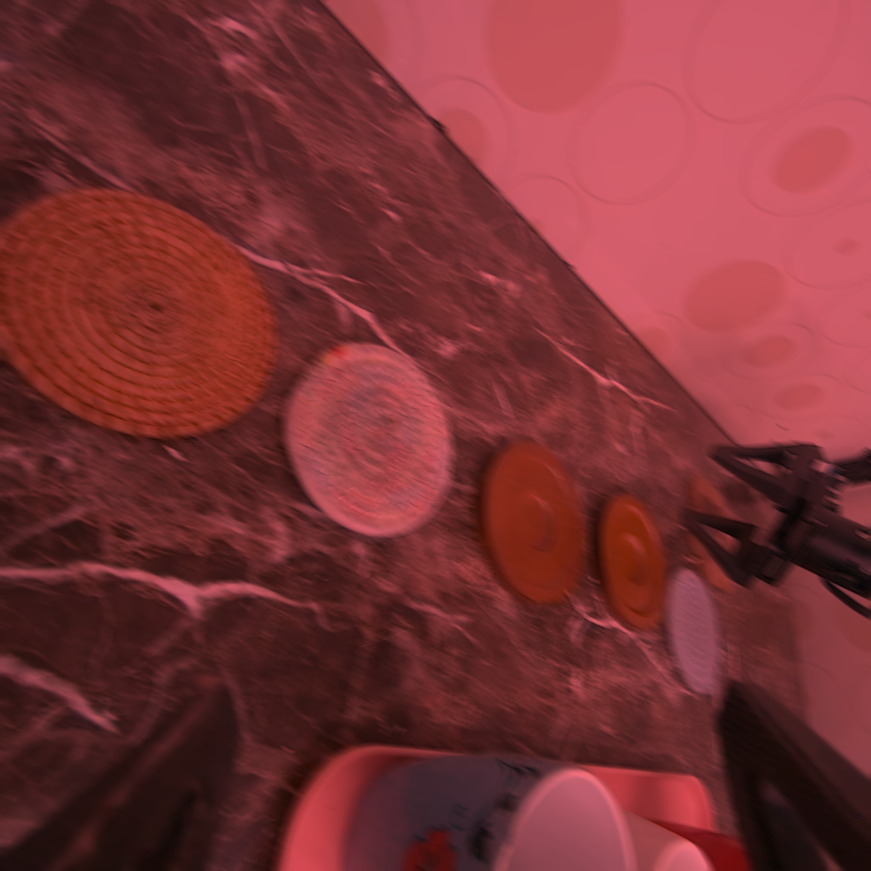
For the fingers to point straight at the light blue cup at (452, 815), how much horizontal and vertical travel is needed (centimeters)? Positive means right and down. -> [-0.9, 10.1]
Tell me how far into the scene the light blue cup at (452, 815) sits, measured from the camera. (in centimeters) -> 17.2
